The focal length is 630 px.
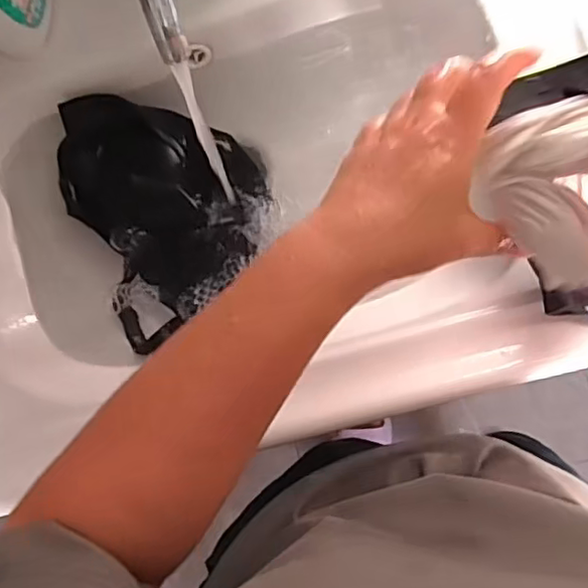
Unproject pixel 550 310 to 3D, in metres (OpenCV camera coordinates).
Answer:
(0.177, 0.014, 0.435)

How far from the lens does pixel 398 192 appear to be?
1.026 ft

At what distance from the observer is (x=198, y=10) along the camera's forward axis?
0.551m

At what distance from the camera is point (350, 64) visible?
23.67 inches

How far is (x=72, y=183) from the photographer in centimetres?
57.2

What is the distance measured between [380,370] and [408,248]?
0.178 m

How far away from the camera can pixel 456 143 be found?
323mm

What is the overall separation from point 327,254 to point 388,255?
3.0cm

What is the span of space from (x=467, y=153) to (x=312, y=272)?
10.1 cm

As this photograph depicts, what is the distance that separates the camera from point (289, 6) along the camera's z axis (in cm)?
55.7

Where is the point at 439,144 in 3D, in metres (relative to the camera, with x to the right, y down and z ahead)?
(0.073, -0.073, 0.321)

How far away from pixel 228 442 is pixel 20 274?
0.349 m

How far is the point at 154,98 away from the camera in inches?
22.12

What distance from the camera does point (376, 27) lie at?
22.52 inches

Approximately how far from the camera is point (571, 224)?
1.047 feet

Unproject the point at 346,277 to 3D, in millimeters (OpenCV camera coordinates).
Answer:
(26, -7, 308)
